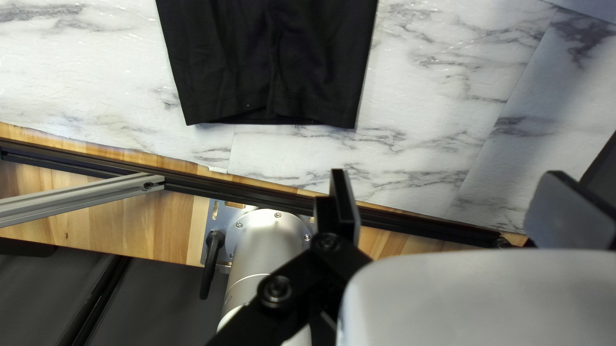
**Checking: how far is the point at x=487, y=111 from my camera right now in cm? Leave out the unit.**
40.7

**So how far away from us is the point at x=190, y=293 in this picture in cm? Leave out the unit.**
87.9

**How far away from the viewer does the point at x=312, y=293 sit in cm? Leave out the unit.**
9.9

**how far away is the point at x=543, y=318 from the point at x=238, y=19
(Unit: cm) Leave out the unit.**
35.9

**the depth at the point at x=47, y=167 in cm? Leave out the unit.**
41.2

